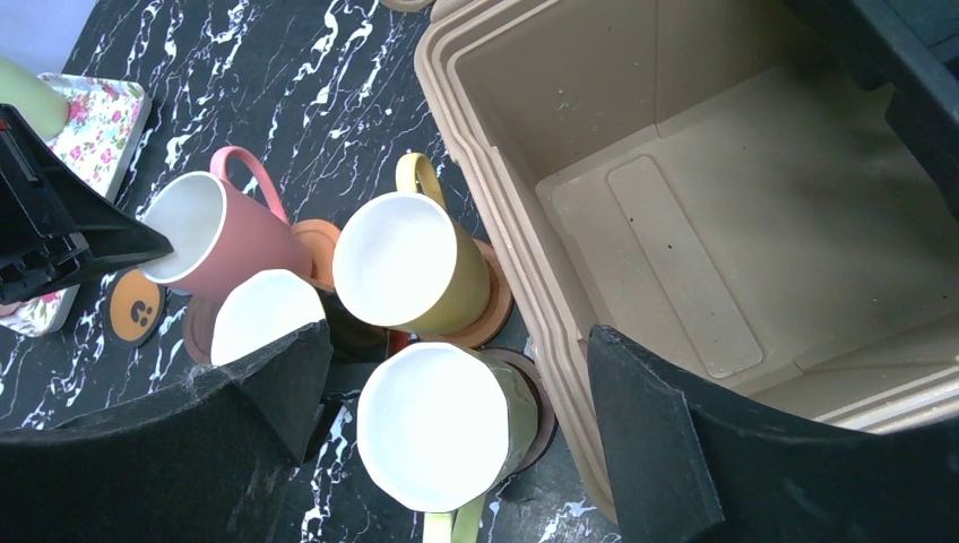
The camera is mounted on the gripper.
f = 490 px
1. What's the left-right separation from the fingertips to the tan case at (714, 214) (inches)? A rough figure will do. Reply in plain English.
7 inches to the right to line up with the tan case.
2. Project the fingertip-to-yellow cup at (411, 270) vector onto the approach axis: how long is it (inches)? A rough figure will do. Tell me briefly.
4 inches.
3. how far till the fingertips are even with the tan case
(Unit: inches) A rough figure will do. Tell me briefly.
Approx. 6 inches.
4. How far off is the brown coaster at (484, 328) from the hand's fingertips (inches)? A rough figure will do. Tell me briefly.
Distance is 8 inches.
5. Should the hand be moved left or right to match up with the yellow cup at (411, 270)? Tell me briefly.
Left, I think.
